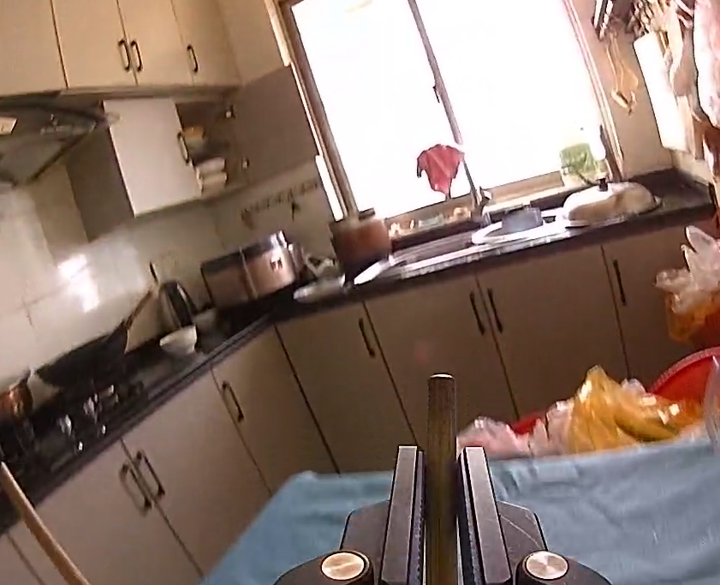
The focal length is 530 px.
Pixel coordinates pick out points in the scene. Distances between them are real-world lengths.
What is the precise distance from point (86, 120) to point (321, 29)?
1.19m

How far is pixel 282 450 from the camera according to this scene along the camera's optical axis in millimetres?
1687

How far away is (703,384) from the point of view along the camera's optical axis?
793mm

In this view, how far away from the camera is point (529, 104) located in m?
1.88

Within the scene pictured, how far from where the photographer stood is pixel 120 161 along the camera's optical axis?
5.387 ft

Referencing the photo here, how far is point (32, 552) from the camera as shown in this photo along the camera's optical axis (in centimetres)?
85.3

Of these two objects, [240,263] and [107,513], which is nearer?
[107,513]

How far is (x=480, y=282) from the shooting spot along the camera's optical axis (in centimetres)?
149.0

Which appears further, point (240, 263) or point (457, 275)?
point (240, 263)

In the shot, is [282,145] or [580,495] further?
[282,145]

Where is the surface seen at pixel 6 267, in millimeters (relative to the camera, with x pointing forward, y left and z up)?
(1466, 1189, 101)

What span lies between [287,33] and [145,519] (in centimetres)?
199.1

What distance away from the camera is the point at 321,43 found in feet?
7.06

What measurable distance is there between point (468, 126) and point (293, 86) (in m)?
0.76

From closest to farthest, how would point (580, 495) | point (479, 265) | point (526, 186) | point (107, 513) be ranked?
point (580, 495) < point (107, 513) < point (479, 265) < point (526, 186)

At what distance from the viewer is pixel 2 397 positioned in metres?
1.06

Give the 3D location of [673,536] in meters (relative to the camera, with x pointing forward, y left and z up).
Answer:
(0.368, -0.273, -0.216)

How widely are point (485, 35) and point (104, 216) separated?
1585mm

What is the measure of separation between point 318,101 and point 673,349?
173.0 cm

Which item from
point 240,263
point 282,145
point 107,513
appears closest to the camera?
point 107,513

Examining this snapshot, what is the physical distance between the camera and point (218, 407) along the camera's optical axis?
149.2 cm

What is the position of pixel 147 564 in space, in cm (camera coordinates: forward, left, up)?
(110.5, 55.0, -65.3)

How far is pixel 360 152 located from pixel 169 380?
1311 millimetres
